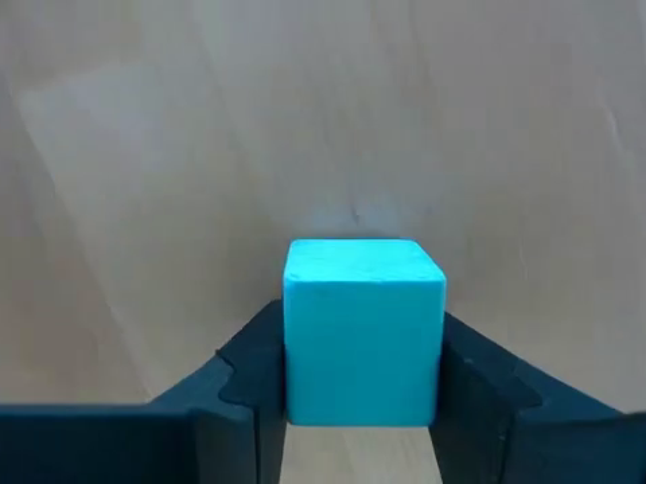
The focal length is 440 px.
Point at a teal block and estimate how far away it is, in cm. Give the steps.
Position in the image: (364, 330)
Endpoints: (284, 333), (442, 333)
Size in pixels = 442 - 284 = 158 px
Actual size ≈ 2.9 cm
Distance from the camera = focal length · actual size / size in pixels = 440 · 2.9 / 158 = 8.1 cm
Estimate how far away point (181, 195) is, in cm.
11.9
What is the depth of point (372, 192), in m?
0.115
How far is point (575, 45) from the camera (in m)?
0.105
